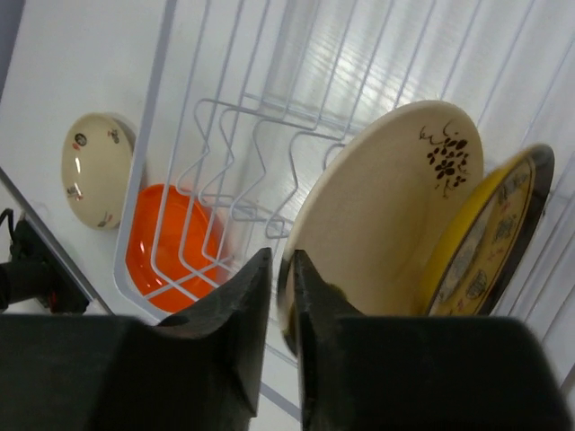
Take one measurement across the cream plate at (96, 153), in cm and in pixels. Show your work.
Actual span ≈ 15.0 cm
Edge pixels: (87, 224), (102, 114)
Span in the image = √((102 − 87)² + (224 − 114)²) = 111 px
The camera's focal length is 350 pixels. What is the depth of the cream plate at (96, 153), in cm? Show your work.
Depth = focal length × actual span ÷ span in the image = 350 × 15.0 ÷ 111 = 47.3 cm
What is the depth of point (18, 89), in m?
0.54
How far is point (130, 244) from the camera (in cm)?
43.9
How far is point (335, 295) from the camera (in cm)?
9.2
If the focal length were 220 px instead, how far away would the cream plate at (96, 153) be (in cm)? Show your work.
Depth = focal length × actual span ÷ span in the image = 220 × 15.0 ÷ 111 = 29.7 cm
